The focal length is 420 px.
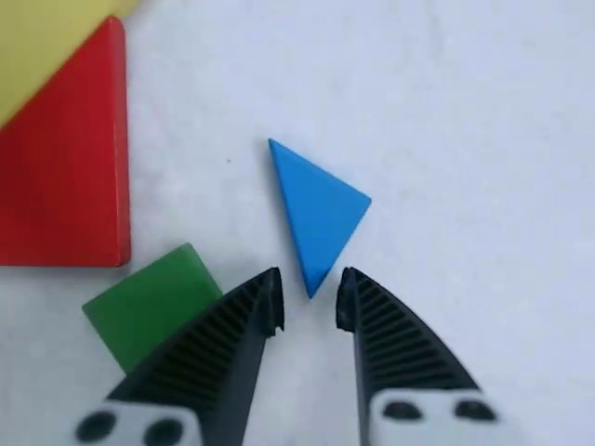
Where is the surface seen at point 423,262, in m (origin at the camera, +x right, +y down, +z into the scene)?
(0.043, 0.015, 0.138)

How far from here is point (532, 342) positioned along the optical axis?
0.142 metres

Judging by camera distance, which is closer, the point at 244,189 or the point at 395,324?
the point at 395,324

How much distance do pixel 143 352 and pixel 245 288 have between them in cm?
4.0

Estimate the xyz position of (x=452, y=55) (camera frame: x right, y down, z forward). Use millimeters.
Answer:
(48, -49, 129)

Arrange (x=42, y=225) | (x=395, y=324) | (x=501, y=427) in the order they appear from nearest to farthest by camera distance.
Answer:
(x=501, y=427), (x=395, y=324), (x=42, y=225)

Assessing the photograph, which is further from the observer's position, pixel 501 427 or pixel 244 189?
pixel 244 189

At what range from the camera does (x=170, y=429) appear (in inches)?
2.90

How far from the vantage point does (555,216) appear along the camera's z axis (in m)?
0.135

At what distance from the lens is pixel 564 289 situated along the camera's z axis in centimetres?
13.8

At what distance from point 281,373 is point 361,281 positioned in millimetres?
48

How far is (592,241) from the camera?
0.450ft

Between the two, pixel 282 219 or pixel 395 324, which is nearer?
pixel 395 324

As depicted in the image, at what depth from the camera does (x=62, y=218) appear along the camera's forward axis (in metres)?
0.123

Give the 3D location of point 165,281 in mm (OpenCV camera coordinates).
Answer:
(-37, 19, 124)

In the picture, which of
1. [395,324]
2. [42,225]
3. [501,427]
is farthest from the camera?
[42,225]

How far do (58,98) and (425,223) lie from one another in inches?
4.53

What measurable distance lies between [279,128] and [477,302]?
0.086 m

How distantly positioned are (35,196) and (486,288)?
14.1cm

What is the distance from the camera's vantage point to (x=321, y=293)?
0.456 ft

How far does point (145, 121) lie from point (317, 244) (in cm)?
6.5

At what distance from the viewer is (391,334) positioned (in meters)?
0.098

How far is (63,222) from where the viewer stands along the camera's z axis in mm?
123
